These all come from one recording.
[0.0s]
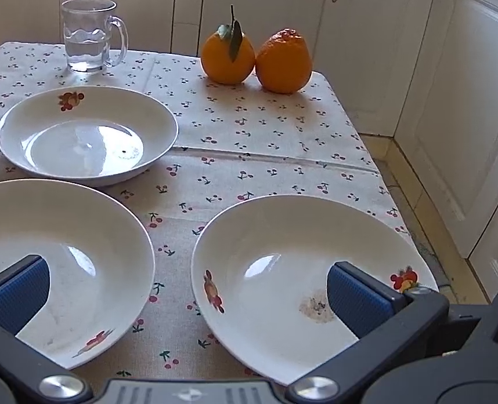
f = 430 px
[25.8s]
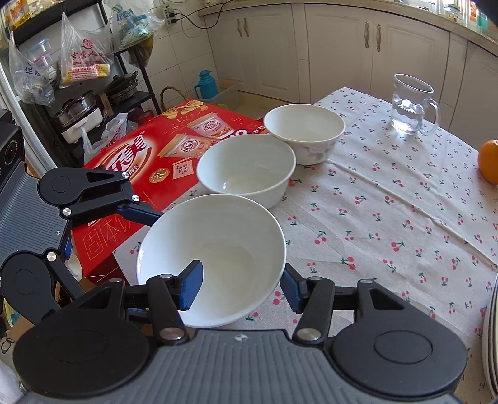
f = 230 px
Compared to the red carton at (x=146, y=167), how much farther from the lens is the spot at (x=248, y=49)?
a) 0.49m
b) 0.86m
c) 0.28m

b) 0.86m

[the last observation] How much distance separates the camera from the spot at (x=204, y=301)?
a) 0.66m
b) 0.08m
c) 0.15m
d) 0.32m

c) 0.15m

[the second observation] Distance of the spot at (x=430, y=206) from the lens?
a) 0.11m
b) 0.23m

b) 0.23m

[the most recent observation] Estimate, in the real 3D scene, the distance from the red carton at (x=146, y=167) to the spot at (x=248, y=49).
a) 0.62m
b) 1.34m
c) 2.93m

b) 1.34m

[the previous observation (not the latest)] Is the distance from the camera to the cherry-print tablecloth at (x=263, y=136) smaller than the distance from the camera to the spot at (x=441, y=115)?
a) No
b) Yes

b) Yes

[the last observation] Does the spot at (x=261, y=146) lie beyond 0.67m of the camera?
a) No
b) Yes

a) No

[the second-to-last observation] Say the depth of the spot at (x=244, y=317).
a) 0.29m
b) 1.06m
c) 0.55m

a) 0.29m

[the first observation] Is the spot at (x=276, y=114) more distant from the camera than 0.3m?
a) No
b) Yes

b) Yes

